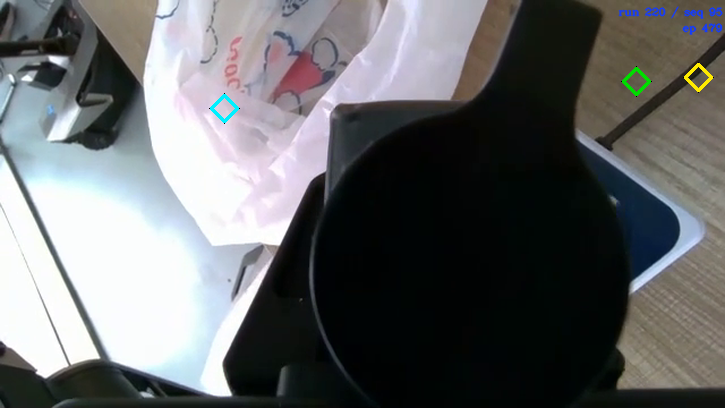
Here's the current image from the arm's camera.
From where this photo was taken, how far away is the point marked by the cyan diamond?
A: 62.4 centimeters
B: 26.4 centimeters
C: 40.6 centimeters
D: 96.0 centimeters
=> B
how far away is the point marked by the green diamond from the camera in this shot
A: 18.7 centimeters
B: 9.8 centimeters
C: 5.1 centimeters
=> A
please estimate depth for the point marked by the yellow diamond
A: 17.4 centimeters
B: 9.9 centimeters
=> A
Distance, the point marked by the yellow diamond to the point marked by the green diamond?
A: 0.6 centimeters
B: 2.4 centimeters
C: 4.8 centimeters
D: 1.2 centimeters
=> B
